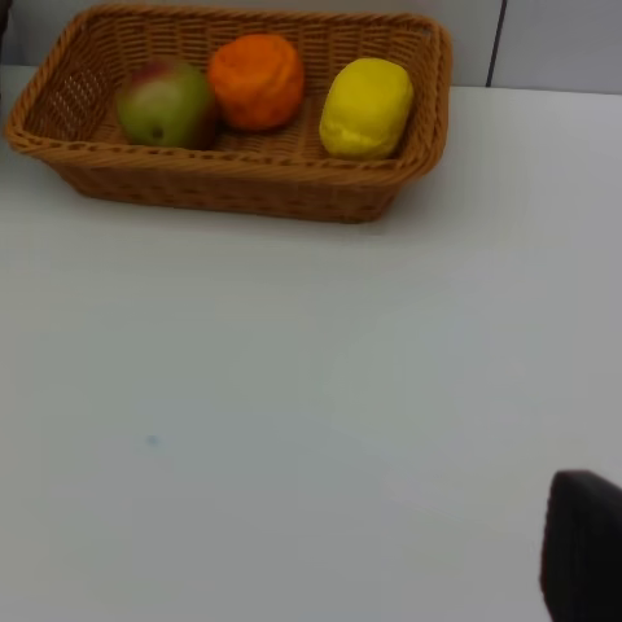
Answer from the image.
1. If the hand keeps moving straight where it points, how far until the fingertips are level with the orange-tan basket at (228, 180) in cm? Use a full sentence.
Along where the gripper points, the separation between its tips and the orange-tan basket is 41.5 centimetres.
